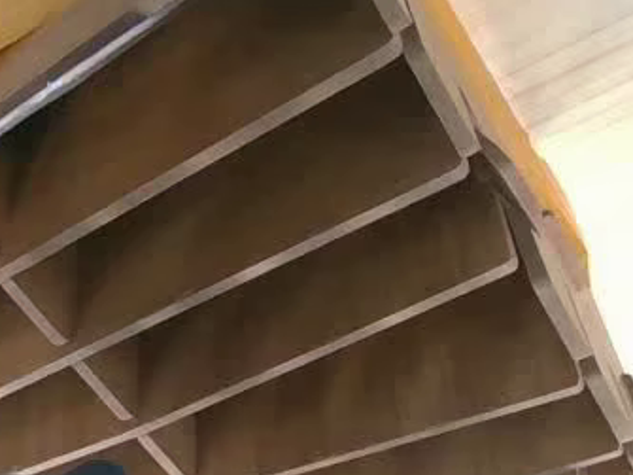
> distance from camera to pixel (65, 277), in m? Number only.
0.176
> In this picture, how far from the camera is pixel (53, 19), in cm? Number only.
15.0
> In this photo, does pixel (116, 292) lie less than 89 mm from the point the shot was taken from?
No.
